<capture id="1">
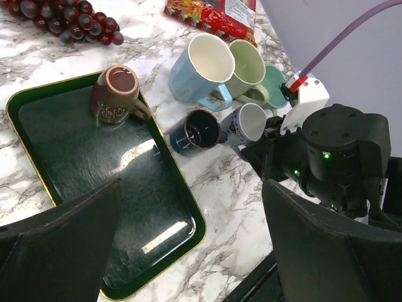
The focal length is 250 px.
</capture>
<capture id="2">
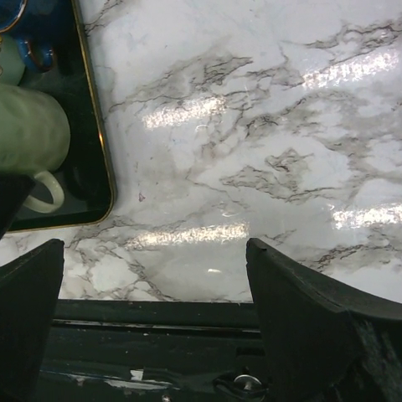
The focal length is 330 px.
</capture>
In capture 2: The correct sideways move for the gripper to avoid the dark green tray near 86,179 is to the right.
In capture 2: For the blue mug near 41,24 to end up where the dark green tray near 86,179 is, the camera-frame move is 2.2 cm right, 12.5 cm down and 6.5 cm forward.
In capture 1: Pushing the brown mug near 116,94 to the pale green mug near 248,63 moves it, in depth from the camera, farther
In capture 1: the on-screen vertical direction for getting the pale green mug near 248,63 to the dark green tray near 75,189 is down
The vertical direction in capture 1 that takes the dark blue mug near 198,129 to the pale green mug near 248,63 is up.
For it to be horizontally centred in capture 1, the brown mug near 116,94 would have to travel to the right.
